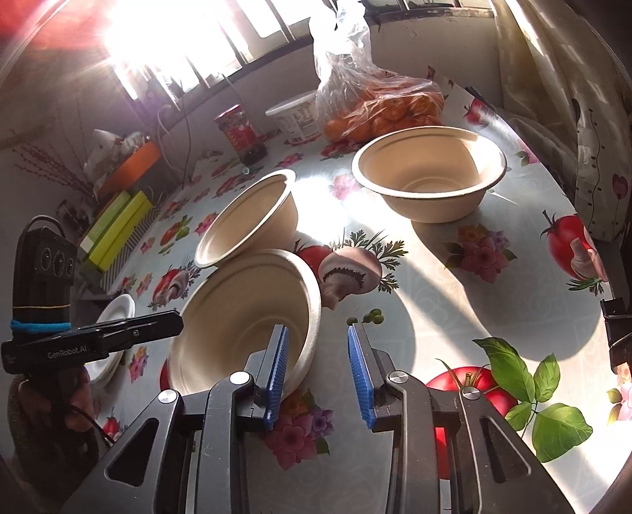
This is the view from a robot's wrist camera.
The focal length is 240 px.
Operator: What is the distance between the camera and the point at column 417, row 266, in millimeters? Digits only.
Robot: 173
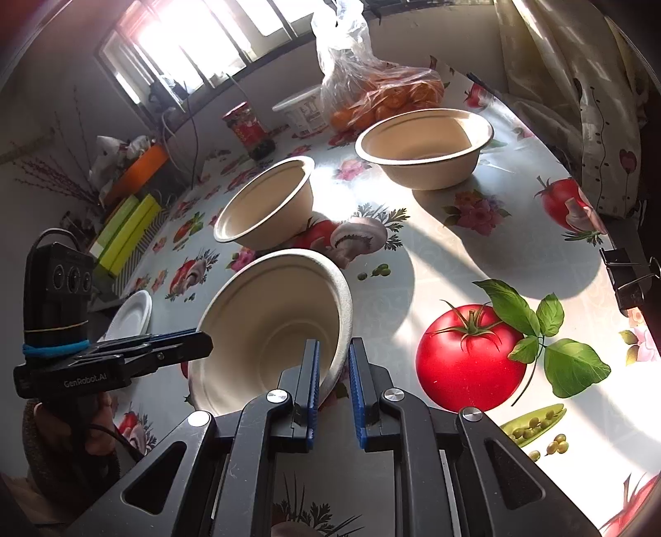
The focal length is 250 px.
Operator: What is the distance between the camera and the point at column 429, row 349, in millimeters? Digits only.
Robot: 143
